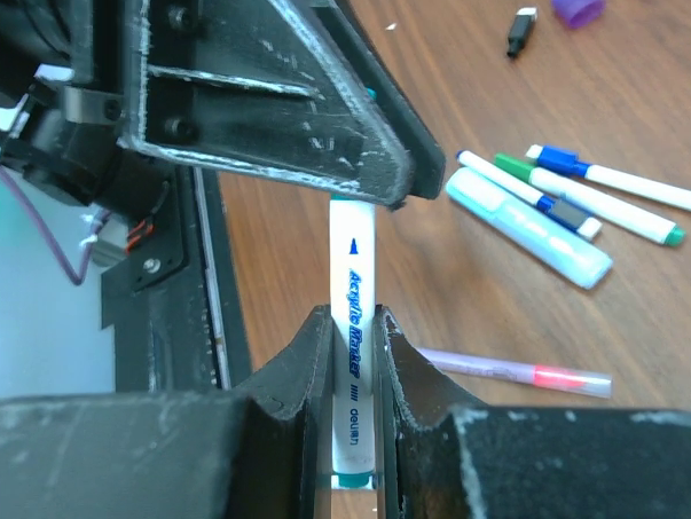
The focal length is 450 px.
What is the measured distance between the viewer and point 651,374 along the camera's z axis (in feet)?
0.764

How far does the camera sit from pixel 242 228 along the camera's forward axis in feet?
1.371

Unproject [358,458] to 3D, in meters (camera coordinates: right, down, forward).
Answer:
(0.004, 0.059, 0.133)

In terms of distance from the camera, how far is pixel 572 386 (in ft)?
0.792

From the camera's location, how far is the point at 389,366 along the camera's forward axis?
9.3 centimetres

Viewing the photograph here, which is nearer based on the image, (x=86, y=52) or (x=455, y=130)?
(x=86, y=52)

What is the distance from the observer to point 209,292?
0.413 m

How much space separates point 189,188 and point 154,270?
9.4 cm

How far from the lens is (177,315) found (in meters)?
0.411

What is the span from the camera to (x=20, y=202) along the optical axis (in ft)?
2.086

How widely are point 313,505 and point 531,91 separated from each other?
0.335 meters

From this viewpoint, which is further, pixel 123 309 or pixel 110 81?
pixel 123 309

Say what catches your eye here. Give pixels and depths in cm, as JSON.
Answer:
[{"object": "slim white-barrelled marker", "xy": [352, 281], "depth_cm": 13.0}, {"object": "small black cap", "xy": [519, 29], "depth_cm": 33.6}, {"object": "loose purple cap", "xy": [576, 1], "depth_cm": 31.7}, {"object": "teal highlighter", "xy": [521, 227], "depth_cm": 28.0}, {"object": "green-ended pen", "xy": [590, 209], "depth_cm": 27.3}, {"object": "blue-capped pen", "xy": [619, 181], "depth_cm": 26.8}]

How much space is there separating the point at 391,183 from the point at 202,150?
60 millimetres

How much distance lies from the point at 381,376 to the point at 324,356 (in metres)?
0.014

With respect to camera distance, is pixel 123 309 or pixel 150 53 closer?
pixel 150 53

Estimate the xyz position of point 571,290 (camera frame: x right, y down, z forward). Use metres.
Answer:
(0.136, 0.019, 0.266)

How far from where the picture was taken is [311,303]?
35.3cm
